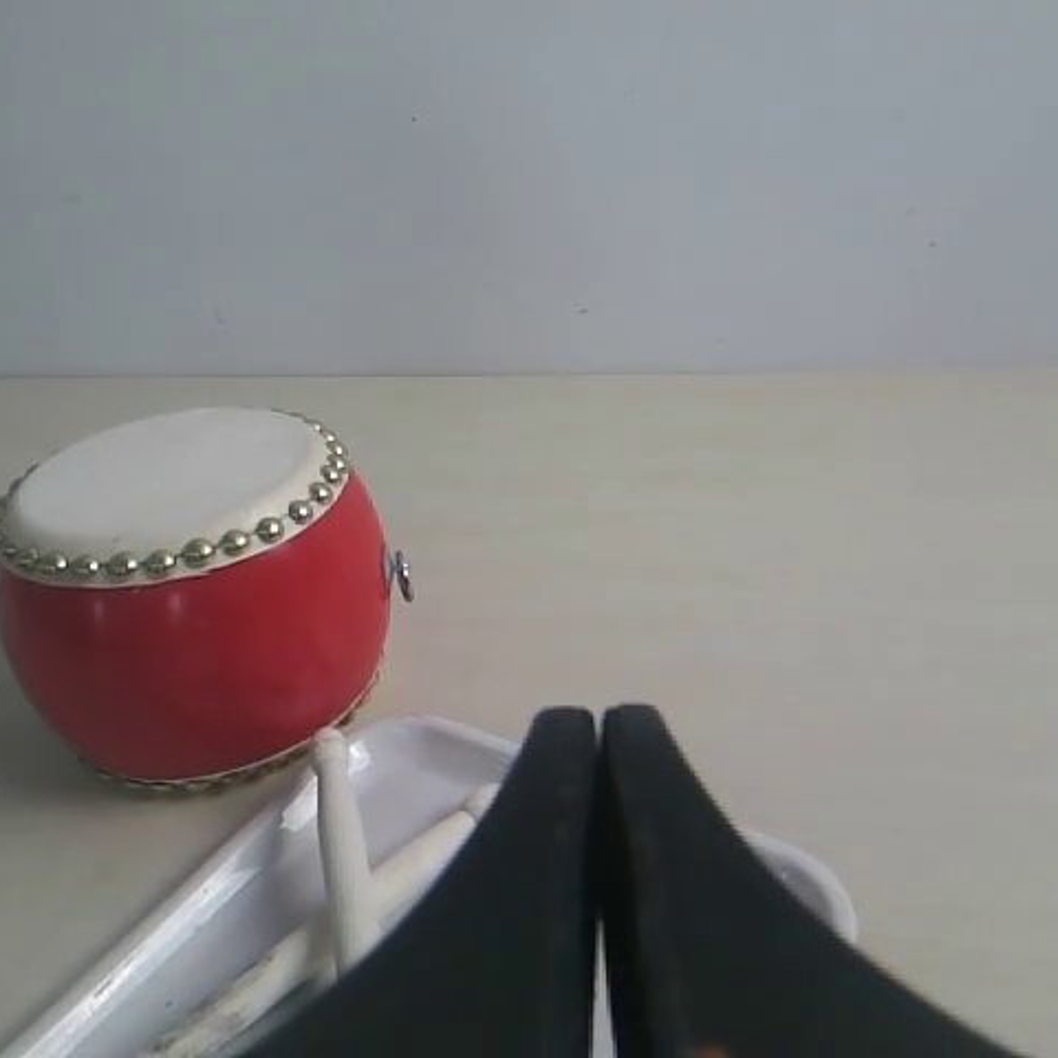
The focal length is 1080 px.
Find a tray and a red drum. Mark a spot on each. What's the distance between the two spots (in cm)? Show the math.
Tray: pixel (217, 904), depth ≈ 34.8 cm
Red drum: pixel (195, 598), depth ≈ 35.5 cm
Gap in the image plane ≈ 9.7 cm
Depth gap = 35.5 − 34.8 = 0.7 cm
Straight-line distance = √(gap in the image plane² + depth gap²) = √(9.7² + 0.7²) = 9.7 cm
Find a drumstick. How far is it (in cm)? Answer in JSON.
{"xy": [342, 862], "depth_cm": 33.0}
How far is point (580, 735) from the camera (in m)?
0.108
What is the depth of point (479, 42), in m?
0.616
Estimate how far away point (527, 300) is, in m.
0.700
